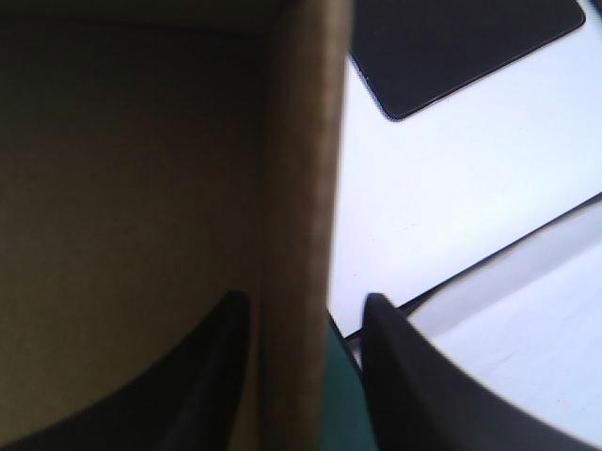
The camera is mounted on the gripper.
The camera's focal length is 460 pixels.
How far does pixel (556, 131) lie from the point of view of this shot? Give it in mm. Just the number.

438

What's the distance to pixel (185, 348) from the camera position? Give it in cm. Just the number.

8.9

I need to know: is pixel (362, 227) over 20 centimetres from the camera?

Yes

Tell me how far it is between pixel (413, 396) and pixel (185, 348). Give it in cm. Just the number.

4.2

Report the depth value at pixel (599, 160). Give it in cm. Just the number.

43.4

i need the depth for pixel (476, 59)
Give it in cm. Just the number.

44.8

